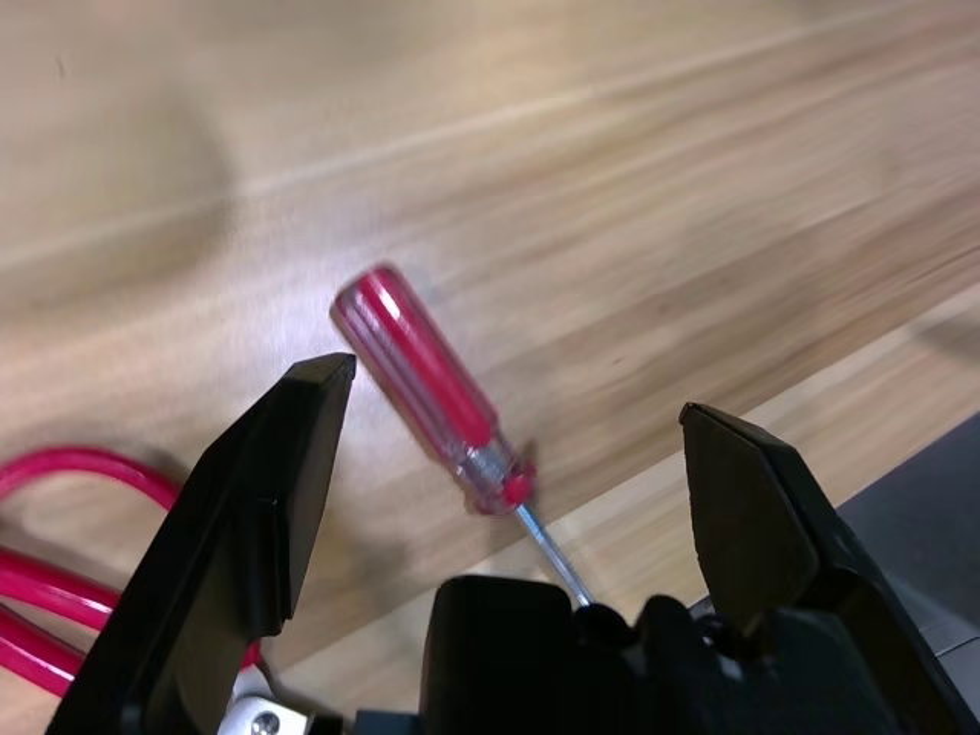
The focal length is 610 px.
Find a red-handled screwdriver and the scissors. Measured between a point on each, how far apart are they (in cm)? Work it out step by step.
Red-handled screwdriver: at (378, 313), depth ≈ 18.5 cm
Scissors: at (39, 657), depth ≈ 15.8 cm
Difference across the image ≈ 12.5 cm
Depth difference = 18.5 − 15.8 = 2.7 cm
Straight-line distance = √(difference across the image² + depth difference²) = √(12.5² + 2.7²) = 12.8 cm
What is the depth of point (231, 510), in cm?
7.6
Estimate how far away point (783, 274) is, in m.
0.24
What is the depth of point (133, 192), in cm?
18.2
